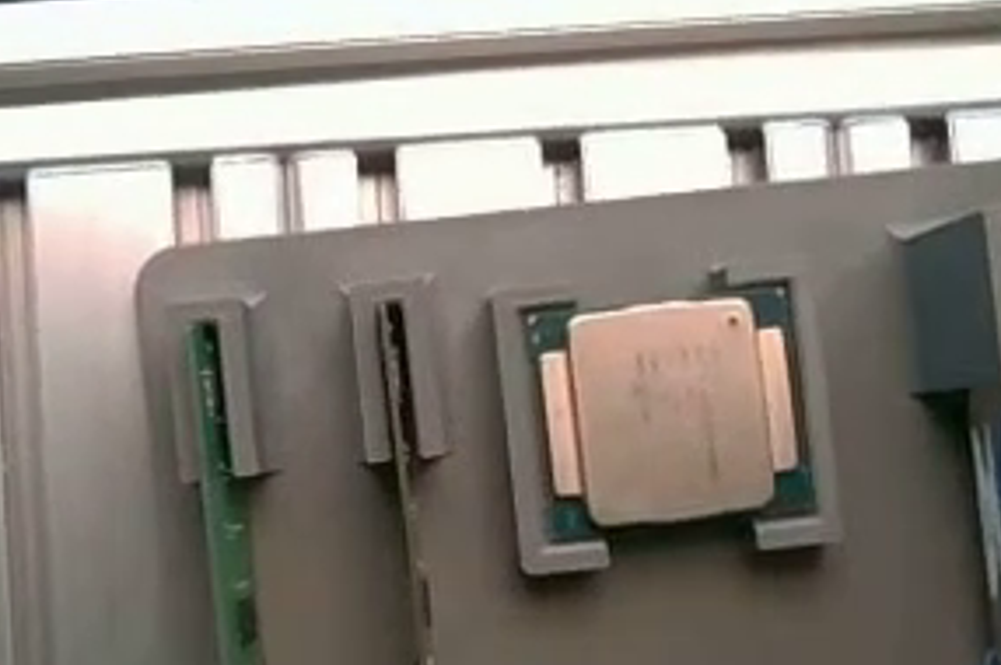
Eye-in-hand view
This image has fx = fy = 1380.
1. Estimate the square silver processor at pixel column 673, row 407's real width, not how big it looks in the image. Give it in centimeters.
3.7 centimeters
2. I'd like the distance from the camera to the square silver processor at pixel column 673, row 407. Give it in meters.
0.274 meters
